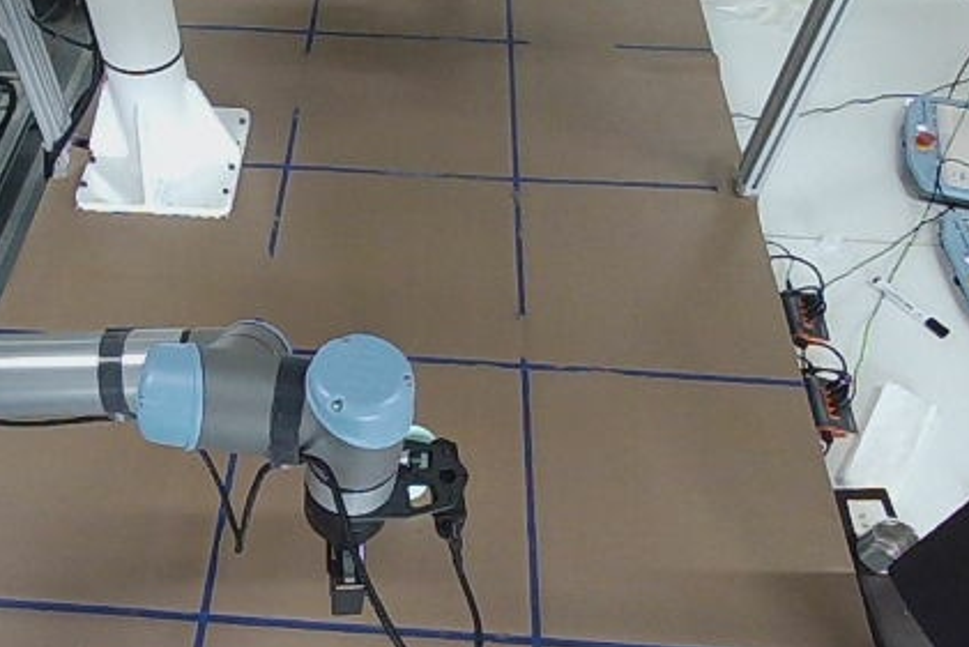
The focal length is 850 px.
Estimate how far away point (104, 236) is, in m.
1.387
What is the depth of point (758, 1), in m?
1.925
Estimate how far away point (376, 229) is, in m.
1.396
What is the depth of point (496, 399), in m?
1.204
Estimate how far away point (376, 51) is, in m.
1.681
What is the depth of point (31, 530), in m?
1.089
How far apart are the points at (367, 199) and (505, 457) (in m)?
0.535
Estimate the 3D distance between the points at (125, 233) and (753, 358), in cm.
99.5
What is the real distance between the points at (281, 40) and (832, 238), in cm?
110.1
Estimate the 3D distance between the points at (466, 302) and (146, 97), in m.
0.585
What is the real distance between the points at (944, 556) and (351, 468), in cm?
70.3
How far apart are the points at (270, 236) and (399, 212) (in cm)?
21.7
